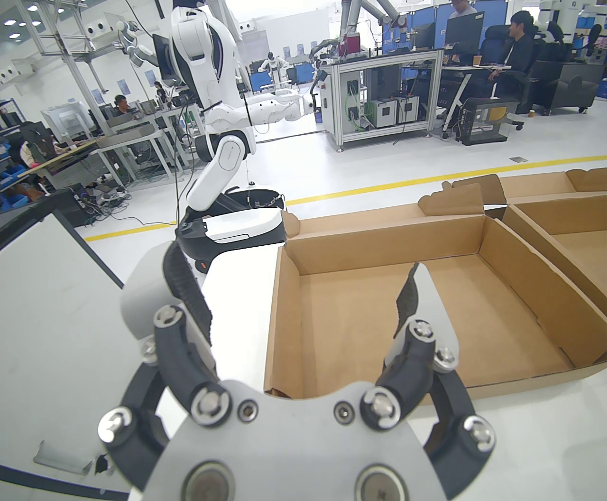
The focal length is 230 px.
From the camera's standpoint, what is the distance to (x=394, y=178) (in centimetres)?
215.4

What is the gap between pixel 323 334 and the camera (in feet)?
0.961

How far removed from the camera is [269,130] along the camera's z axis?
4195mm

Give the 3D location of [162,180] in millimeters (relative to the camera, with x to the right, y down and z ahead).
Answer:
(-1972, -1072, 3273)

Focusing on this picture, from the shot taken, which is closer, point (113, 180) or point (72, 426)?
point (72, 426)

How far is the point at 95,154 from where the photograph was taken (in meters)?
3.311

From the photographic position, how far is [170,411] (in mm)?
248

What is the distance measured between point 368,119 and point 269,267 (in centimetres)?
313.3

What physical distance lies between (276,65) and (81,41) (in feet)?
10.612

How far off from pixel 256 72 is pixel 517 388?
19.047 feet

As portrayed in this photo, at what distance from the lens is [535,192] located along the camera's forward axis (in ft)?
1.626

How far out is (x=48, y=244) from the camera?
0.367 metres

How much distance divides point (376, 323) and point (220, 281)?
277 millimetres

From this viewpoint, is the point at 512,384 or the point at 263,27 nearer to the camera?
the point at 512,384

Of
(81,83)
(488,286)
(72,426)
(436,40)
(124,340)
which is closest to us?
(488,286)

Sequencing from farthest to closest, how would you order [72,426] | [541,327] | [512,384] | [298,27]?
[298,27]
[72,426]
[541,327]
[512,384]

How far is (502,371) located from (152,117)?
13.232ft

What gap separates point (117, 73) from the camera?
4.125 meters

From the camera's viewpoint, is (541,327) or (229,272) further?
(229,272)

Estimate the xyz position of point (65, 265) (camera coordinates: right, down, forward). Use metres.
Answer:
(-0.429, 0.023, 0.396)

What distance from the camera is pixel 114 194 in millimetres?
3149

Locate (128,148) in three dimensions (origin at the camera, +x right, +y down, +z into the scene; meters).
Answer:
(-2.681, -1.675, 3.472)

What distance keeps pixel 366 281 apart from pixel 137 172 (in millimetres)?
4652
